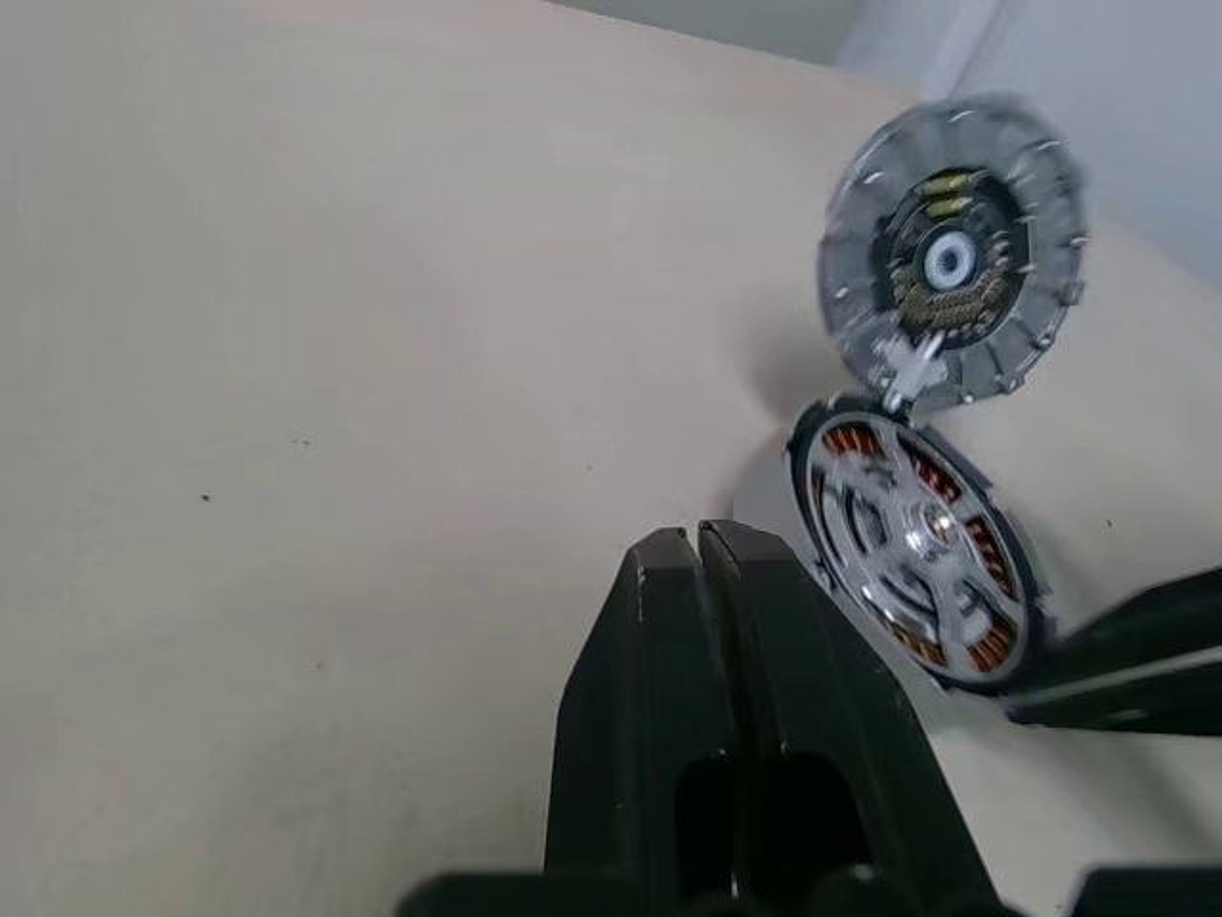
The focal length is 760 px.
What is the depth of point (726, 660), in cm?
7.2
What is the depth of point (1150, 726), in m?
0.167
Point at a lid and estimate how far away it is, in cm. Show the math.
Position in the image: (951, 255)
Edge pixels: (935, 102), (966, 402)
Size in pixels = √((966 - 935)² + (402 - 102)²) = 302 px
True size ≈ 8.5 cm
Depth = focal length × true size / size in pixels = 760 × 8.5 / 302 = 21.4 cm
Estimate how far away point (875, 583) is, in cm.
18.9
